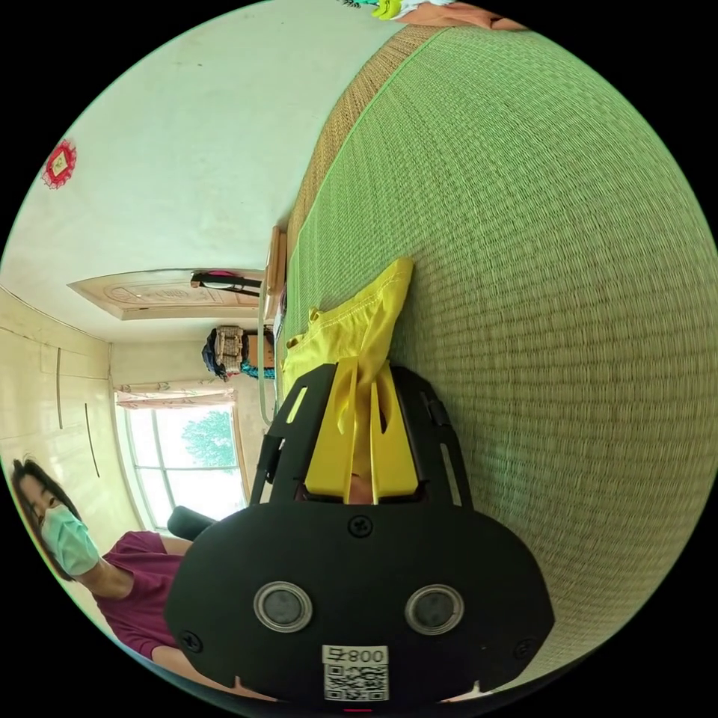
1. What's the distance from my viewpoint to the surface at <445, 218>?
11.8 centimeters
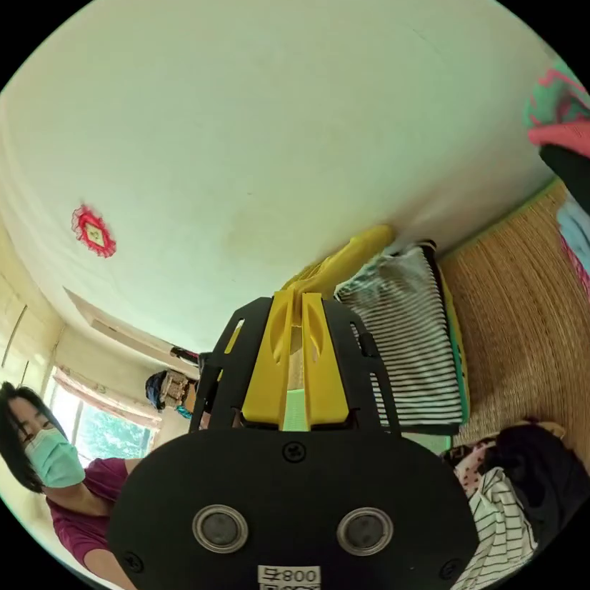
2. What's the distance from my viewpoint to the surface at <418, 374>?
24.6 centimeters
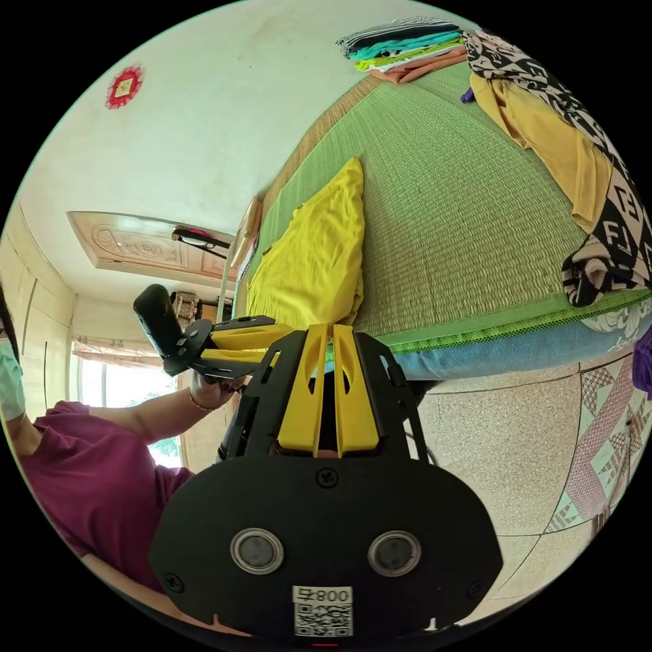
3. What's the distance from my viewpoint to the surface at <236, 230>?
126.1 centimeters
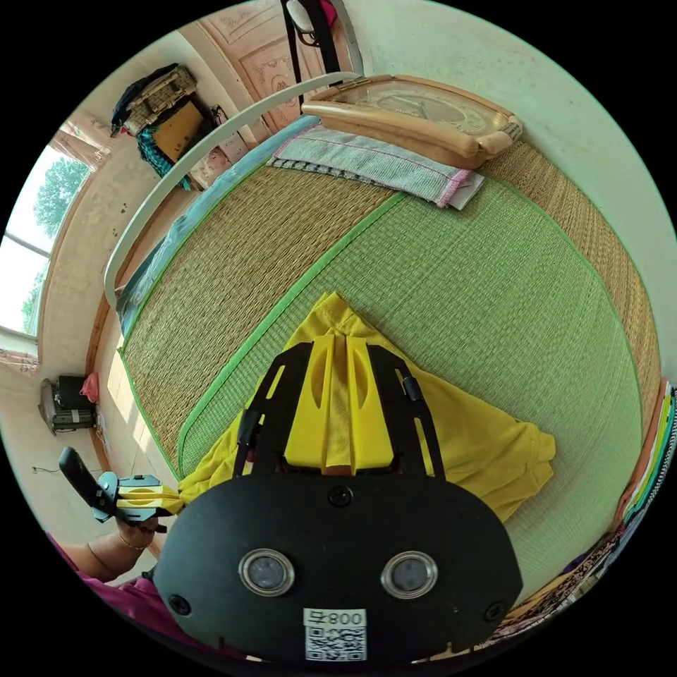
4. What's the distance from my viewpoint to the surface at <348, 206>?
22.8 centimeters
